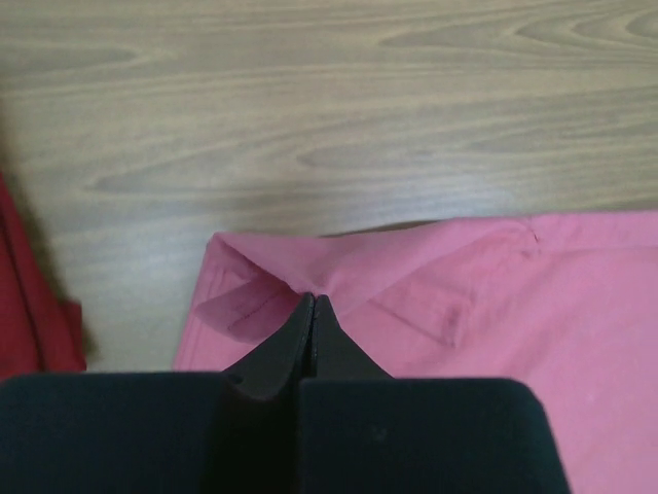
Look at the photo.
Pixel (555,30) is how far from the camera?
about 28.0 centimeters
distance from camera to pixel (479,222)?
about 27.0 centimeters
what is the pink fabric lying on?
the pink fabric is lying on a wood-grain surface.
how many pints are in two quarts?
four pints
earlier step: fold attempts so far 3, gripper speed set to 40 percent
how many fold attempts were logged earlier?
3 attempts
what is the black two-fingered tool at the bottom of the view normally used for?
it's used for gripping and picking things up.
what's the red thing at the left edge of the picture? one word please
cloth
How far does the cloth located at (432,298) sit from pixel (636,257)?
about 16.8 centimeters
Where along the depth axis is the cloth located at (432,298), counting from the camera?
about 26.9 centimeters
